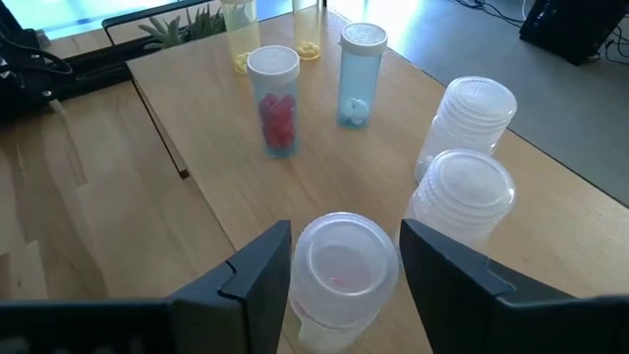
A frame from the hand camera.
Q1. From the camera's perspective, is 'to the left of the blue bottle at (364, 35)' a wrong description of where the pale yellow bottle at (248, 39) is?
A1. no

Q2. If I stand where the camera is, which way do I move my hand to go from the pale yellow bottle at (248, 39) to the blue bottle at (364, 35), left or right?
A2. right

